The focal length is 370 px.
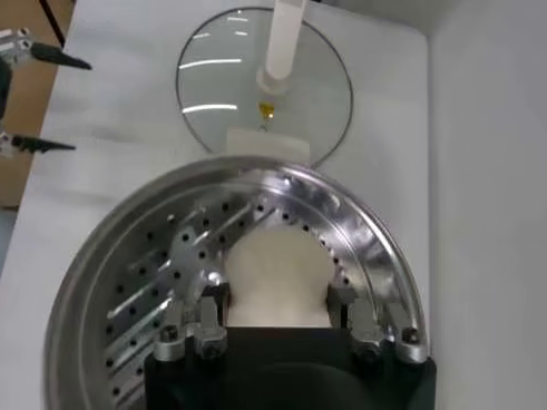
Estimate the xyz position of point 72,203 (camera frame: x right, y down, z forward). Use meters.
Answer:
(-0.269, -0.002, 0.476)

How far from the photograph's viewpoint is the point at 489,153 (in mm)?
509

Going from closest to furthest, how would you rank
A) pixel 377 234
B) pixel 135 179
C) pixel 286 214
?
pixel 377 234 < pixel 286 214 < pixel 135 179

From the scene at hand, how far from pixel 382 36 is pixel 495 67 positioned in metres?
0.21

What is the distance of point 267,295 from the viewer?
22.4cm

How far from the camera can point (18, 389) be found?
0.41 metres

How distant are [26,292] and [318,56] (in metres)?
0.55

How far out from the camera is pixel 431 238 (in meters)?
0.59

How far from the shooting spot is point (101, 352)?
0.31m

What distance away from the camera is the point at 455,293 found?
0.53m

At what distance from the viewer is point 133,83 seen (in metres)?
0.53

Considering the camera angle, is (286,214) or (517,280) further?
(517,280)

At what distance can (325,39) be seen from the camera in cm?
62.7

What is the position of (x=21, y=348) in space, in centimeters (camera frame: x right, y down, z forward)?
(-30.5, 17.3, 42.5)

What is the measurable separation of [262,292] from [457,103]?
0.52 m

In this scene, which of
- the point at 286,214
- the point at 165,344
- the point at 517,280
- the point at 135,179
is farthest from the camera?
the point at 135,179

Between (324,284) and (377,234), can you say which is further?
(377,234)

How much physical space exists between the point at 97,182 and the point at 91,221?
55mm

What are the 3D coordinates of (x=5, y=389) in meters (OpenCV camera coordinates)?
(-0.315, 0.216, 0.412)

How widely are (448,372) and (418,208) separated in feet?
0.80

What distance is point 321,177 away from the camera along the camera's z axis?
0.32 metres

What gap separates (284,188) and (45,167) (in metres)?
0.34

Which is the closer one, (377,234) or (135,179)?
(377,234)
